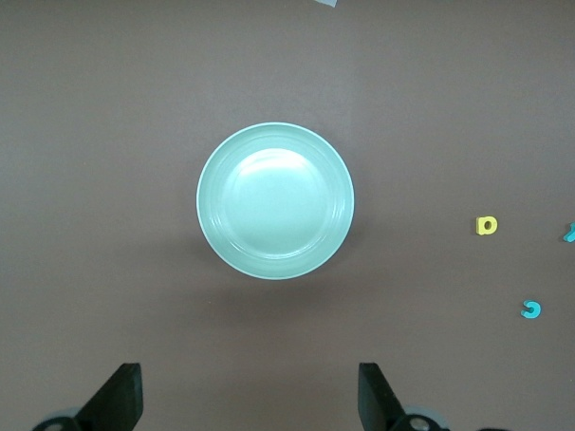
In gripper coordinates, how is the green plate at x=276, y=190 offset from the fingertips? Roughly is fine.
1 centimetre right, 9 centimetres up and 32 centimetres forward in the gripper frame.
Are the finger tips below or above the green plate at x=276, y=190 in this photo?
In the photo, the finger tips are below the green plate at x=276, y=190.
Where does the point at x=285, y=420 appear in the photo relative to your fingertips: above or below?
In the photo, the point at x=285, y=420 is below the fingertips.
